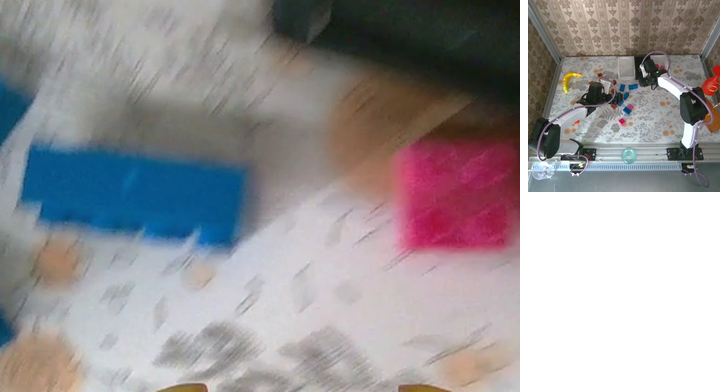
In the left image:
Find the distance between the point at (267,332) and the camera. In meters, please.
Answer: Estimated at 0.186 meters.
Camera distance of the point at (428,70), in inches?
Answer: About 6.1 inches from the camera.
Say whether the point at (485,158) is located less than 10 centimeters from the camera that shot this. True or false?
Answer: false
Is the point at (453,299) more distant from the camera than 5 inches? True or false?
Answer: true
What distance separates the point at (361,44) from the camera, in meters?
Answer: Around 0.156 meters.
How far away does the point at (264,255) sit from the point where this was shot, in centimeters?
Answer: I'd say 18.8 centimeters.
